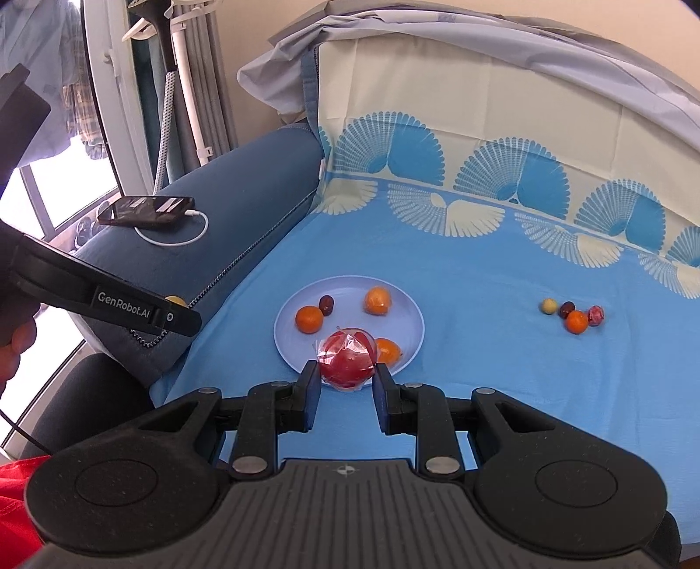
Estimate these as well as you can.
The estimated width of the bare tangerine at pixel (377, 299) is 3.9 centimeters.
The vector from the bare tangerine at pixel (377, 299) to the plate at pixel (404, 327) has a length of 5.5 centimeters.
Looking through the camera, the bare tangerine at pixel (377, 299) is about 46.1 centimeters away.
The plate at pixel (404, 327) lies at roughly 44.7 centimeters from the camera.
